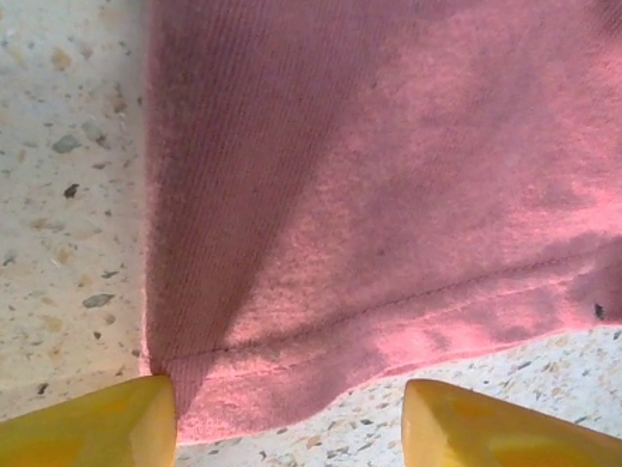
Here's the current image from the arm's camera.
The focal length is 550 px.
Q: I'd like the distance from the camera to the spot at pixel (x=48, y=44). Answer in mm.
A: Approximately 63 millimeters.
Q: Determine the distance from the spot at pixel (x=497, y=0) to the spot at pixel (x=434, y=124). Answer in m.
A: About 0.020 meters apart.
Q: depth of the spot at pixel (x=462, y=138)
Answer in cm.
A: I'd say 9.3 centimeters.
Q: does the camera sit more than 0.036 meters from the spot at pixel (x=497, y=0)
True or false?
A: True
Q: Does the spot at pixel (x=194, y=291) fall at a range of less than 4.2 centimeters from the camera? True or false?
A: False
